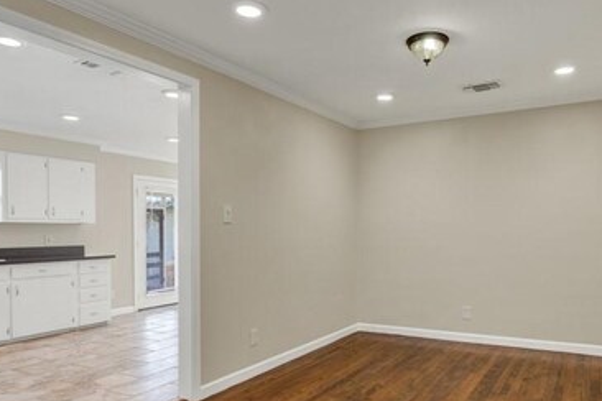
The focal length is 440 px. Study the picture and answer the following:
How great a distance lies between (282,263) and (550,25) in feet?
9.39

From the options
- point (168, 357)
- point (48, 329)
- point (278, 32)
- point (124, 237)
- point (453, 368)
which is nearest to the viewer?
point (278, 32)

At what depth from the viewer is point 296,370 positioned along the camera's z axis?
3.86 m

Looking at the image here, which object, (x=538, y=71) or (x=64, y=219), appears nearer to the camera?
(x=538, y=71)

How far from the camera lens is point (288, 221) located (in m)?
4.28

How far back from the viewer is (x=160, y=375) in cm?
394

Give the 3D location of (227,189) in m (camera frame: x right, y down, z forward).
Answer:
(-0.54, -0.07, 3.63)

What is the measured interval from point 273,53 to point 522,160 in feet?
8.76

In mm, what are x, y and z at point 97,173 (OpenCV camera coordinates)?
(-2864, -355, 7025)

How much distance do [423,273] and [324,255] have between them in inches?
44.8

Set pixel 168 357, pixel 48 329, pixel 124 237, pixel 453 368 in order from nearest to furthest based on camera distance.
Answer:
pixel 453 368 < pixel 168 357 < pixel 48 329 < pixel 124 237

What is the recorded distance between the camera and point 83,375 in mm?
4040

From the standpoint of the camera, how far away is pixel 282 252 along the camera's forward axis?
4175 millimetres

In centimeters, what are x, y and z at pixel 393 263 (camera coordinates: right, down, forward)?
(111, 75, 502)

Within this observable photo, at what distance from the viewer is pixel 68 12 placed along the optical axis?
275 centimetres

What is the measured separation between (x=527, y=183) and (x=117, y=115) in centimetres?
453

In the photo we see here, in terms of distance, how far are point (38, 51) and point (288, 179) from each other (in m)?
2.09

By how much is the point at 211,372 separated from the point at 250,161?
5.58 ft

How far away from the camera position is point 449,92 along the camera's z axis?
4.10 meters

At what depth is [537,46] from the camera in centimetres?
298

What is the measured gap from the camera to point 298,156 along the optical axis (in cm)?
444

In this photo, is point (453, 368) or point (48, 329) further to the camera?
point (48, 329)

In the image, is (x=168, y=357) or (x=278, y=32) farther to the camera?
(x=168, y=357)
